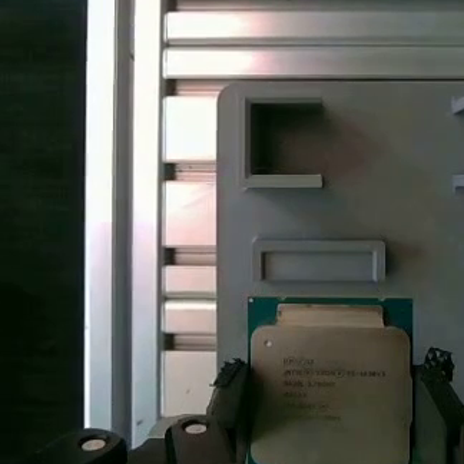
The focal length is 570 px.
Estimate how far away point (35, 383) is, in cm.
109.7
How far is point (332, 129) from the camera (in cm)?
25.9
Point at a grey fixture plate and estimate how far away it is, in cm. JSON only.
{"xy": [388, 146], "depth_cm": 25.8}
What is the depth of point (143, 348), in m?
0.265
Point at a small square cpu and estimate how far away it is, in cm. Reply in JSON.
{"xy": [331, 360], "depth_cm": 15.3}
